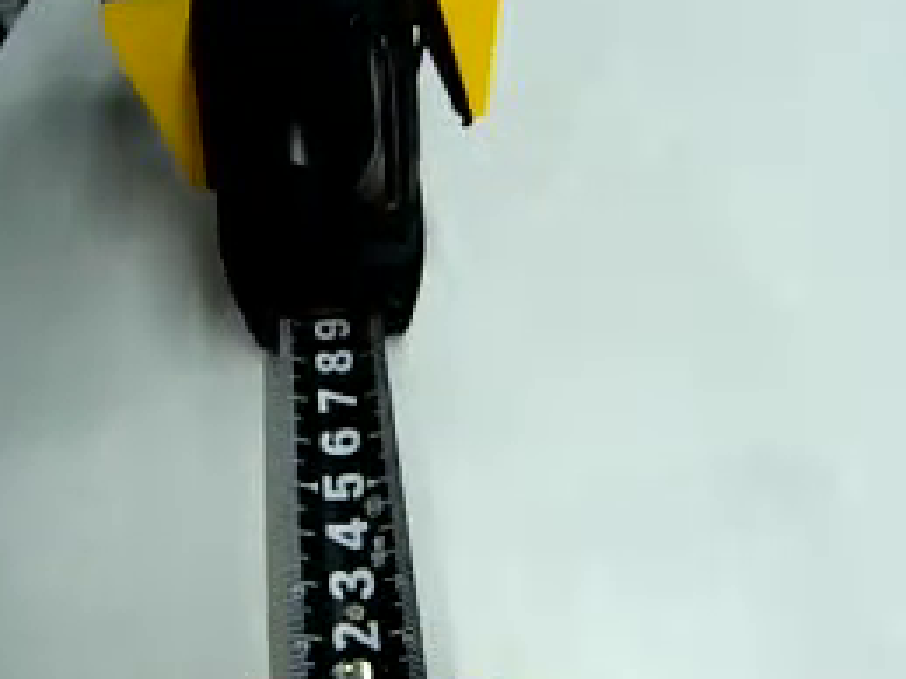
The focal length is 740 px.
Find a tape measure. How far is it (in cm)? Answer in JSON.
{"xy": [351, 659], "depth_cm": 11.7}
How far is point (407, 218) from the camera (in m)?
0.160
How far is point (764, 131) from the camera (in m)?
0.222
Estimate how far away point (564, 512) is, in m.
0.147
